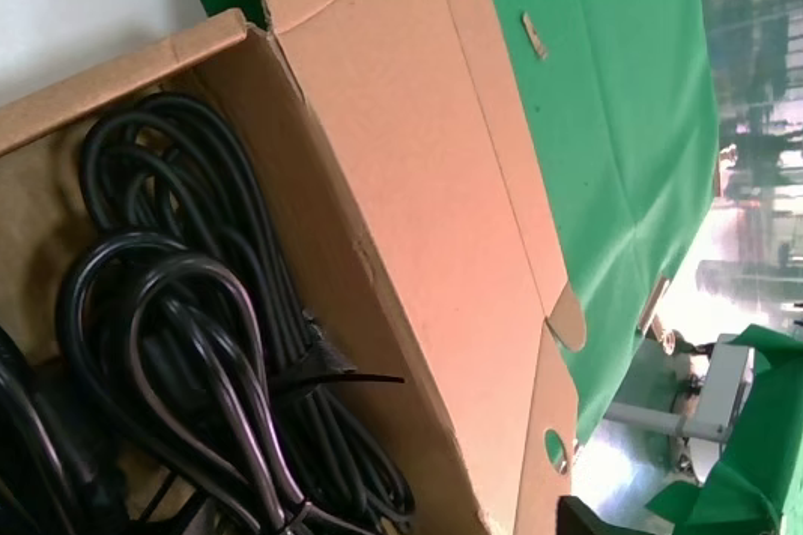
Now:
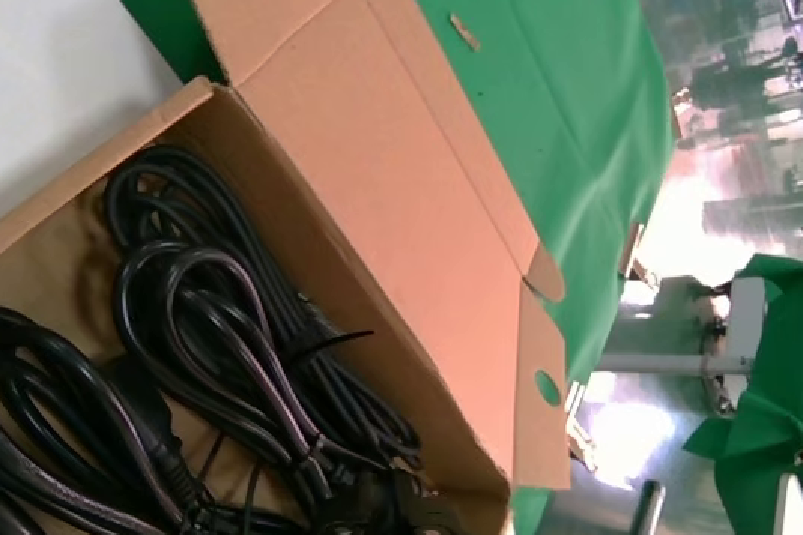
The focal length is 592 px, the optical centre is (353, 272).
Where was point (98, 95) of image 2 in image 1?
[98, 13]
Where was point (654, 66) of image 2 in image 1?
[708, 116]
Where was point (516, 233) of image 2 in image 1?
[546, 269]
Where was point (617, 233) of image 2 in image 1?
[643, 286]
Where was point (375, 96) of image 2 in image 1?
[431, 86]
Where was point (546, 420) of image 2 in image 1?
[550, 489]
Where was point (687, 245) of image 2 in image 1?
[679, 300]
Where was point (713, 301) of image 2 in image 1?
[692, 359]
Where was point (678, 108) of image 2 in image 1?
[722, 165]
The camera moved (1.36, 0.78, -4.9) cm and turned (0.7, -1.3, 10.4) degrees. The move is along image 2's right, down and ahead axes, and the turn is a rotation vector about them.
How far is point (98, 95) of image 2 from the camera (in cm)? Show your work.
In image 1: (98, 13)
Lens distortion: small
Corrected for the turn = (98, 13) rotated by (-0.7, 1.3, -10.4) degrees = (74, 72)
Parallax in x = 74 − 98 = -24 px
Pixels from centre = 74 − 353 = -279 px
Depth = (focal length × move right − pixels from centre × move ahead) / parallax = (592 × 1.36 − (-279) × (-4.9)) / (-24) = (805.12 − 1367.1) / (-24) = -561.98 / (-24) = 23.4 cm
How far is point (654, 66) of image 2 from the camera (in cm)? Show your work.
In image 1: (708, 116)
Lens distortion: small
Corrected for the turn = (708, 116) rotated by (-0.7, 1.3, -10.4) degrees = (691, 58)
Parallax in x = 691 − 654 = 37 px
Pixels from centre = 691 − 353 = 338 px
Depth = (focal length × move right − pixels from centre × move ahead) / parallax = (592 × 1.36 − 338 × (-4.9)) / 37 = (805.12 − (-1656.2)) / 37 = 2461.32 / 37 = 66.5 cm
